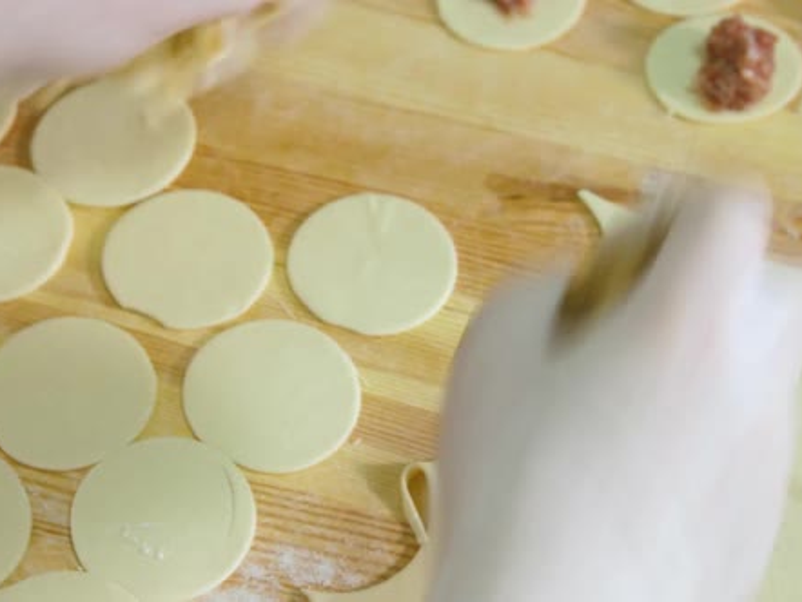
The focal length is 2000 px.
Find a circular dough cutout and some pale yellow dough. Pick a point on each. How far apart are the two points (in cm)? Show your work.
Circular dough cutout: pixel (68, 392), depth: about 73.3 cm
Pale yellow dough: pixel (273, 396), depth: about 73.3 cm
Offset in the image plane: about 7.5 cm
Depth offset = 73.3 - 73.3 = 0.0 cm
Total distance = sqrt(offset in the image plane^2 + depth offset^2) = sqrt(7.5^2 + 0.0^2) = 7.5 cm
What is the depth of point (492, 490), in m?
0.57
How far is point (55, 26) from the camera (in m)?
0.64
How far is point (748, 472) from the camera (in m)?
0.59
